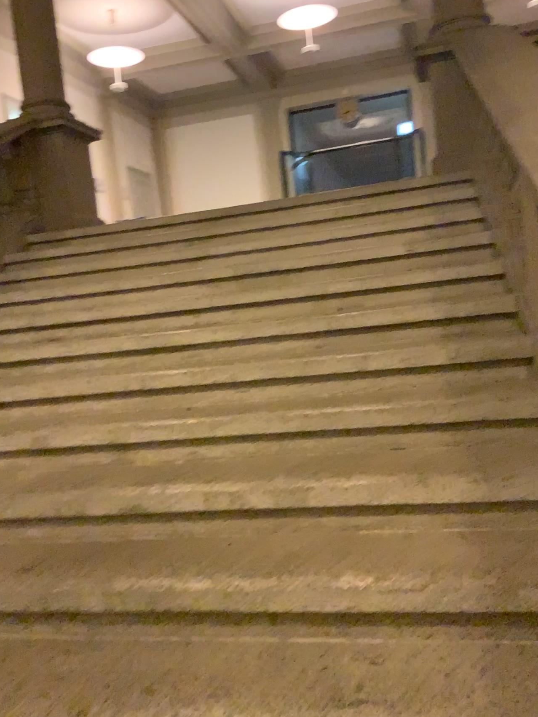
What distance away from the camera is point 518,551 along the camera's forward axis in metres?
1.70

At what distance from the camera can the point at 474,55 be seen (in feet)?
11.3

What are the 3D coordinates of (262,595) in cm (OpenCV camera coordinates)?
(-2, 60, 172)

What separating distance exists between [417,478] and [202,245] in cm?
258

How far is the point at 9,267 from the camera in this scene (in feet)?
14.4

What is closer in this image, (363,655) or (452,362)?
(363,655)

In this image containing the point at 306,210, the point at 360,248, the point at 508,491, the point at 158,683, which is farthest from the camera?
the point at 306,210

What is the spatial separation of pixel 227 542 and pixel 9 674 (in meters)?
0.65

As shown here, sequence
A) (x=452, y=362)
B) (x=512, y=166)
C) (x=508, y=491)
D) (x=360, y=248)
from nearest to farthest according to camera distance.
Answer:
(x=508, y=491) → (x=452, y=362) → (x=512, y=166) → (x=360, y=248)

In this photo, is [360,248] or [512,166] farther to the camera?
[360,248]

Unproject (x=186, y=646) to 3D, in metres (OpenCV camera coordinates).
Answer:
(-0.21, 0.73, 1.73)

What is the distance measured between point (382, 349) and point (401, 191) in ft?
6.10

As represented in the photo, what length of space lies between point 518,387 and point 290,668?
1.23m

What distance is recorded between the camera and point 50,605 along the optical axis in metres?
1.87

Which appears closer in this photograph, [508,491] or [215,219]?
[508,491]

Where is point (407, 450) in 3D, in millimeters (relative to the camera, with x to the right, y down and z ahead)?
(446, 295, 2176)

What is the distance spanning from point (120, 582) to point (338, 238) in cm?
248

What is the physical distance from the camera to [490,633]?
1.61 metres

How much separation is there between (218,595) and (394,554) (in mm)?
472

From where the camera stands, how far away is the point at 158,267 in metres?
3.99

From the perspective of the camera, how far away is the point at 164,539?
6.66 feet

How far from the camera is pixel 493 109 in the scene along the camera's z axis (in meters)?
2.45

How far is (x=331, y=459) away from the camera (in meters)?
2.18
